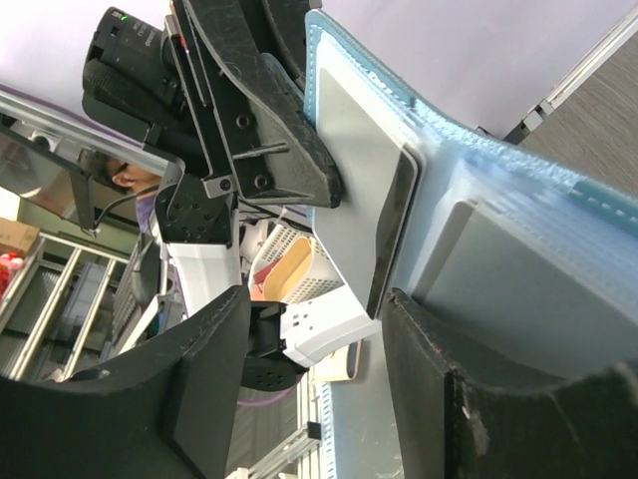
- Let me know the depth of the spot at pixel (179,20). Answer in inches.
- 7.6 in, roughly.
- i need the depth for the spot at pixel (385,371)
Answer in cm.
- The spot at pixel (385,371) sits about 66.4 cm away.
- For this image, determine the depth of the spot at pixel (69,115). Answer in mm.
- Close to 626 mm.
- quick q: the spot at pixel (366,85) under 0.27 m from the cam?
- Yes.
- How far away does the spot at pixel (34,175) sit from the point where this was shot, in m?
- Close to 0.592 m.
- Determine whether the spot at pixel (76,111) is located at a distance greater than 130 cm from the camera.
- No.
